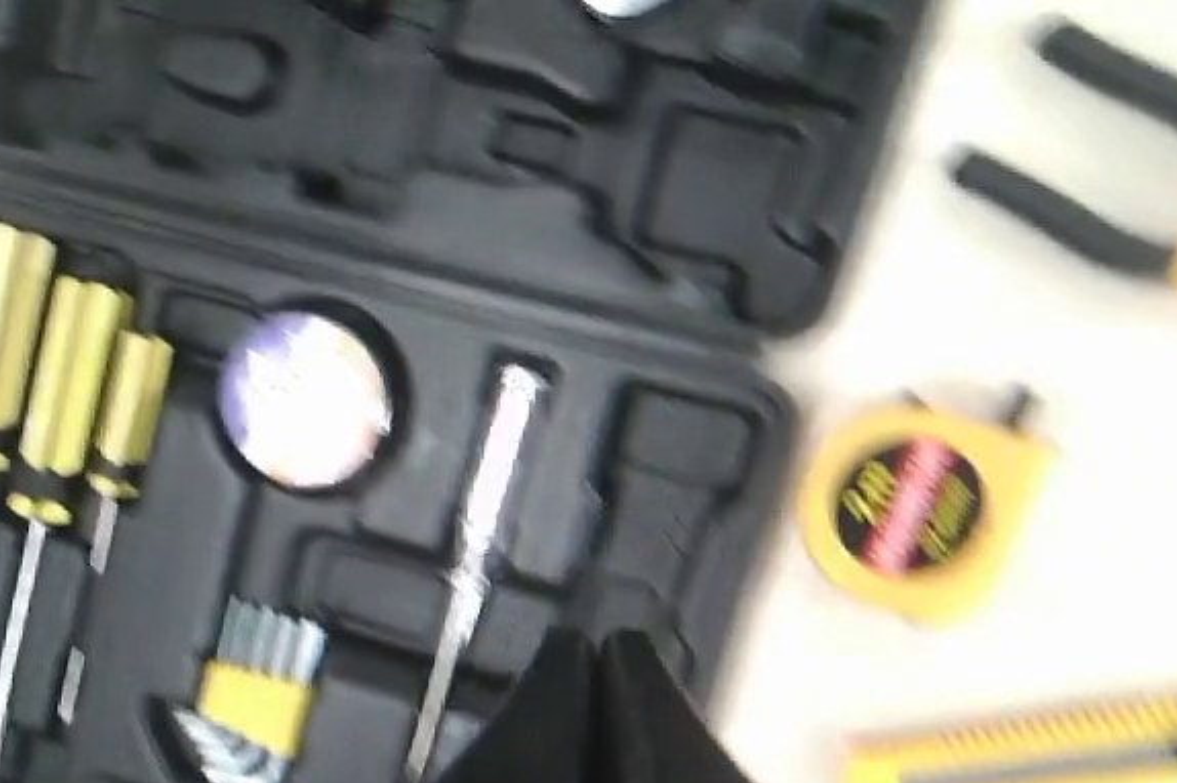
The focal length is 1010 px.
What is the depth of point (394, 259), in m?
0.294
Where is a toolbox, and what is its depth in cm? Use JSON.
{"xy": [544, 185], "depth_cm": 28.5}
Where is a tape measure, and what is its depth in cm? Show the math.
Pixel: (917, 492)
Edge pixels: (830, 441), (1018, 528)
Apparent size = √((1018 - 830)² + (528 - 441)²) = 207 px
True size ≈ 5.4 cm
Depth = focal length × true size / apparent size = 1010 × 5.4 / 207 = 26.3 cm
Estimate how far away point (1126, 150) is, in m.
0.286
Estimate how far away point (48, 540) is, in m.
0.329
